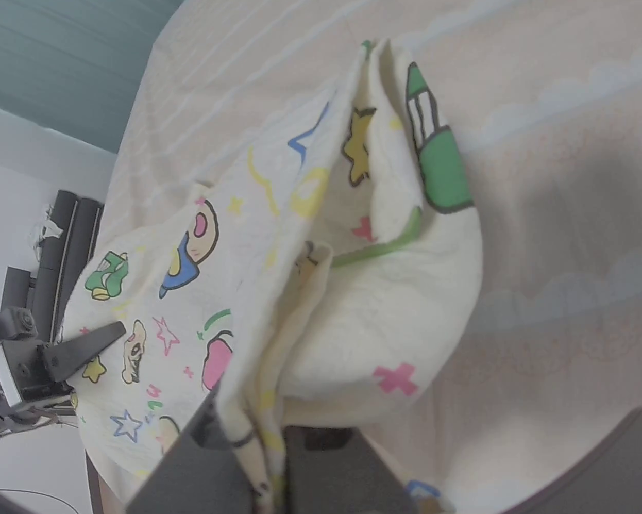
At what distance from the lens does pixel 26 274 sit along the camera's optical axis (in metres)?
1.058

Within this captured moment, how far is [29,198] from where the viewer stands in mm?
1107

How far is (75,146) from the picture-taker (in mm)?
1355

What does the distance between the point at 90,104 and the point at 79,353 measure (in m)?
2.014

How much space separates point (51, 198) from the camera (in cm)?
124.2

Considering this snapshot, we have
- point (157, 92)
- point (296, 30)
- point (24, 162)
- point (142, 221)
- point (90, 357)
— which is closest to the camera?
point (90, 357)

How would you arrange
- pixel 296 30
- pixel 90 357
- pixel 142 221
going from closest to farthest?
1. pixel 90 357
2. pixel 296 30
3. pixel 142 221

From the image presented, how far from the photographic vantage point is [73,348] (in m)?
0.143

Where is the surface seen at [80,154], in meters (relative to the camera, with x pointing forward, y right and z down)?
(1.392, -1.811, -0.722)

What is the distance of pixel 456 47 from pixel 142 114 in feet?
2.172

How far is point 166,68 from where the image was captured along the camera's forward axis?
46.1 centimetres

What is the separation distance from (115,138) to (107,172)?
28.6 centimetres

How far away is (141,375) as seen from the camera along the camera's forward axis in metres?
0.172

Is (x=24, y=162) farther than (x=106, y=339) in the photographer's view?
Yes

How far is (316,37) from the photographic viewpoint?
17.9 centimetres

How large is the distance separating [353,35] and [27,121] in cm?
240.3

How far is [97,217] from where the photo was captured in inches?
58.60

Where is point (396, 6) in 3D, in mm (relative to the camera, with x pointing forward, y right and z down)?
(138, 64, -169)

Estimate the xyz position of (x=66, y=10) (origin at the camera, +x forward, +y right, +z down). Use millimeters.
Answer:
(559, -1233, -1210)

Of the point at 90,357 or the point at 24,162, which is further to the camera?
the point at 24,162

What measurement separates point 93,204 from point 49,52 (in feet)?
3.668

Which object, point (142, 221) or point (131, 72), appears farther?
point (131, 72)

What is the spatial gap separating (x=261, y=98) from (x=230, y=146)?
53 mm
